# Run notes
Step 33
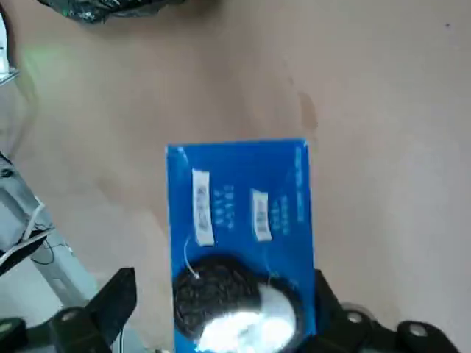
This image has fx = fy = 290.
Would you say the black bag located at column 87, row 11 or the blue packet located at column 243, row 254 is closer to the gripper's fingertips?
the blue packet

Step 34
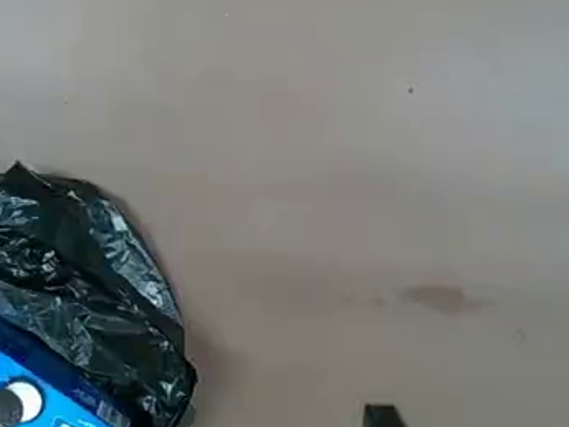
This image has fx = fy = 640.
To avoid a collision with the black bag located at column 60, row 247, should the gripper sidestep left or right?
right

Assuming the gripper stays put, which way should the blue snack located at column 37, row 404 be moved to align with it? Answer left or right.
right

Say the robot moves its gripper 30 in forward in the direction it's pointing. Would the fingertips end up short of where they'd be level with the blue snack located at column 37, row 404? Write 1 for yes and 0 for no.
0

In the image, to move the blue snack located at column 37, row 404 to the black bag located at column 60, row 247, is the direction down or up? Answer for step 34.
up

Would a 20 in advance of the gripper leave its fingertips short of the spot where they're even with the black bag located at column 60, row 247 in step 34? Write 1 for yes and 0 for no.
0

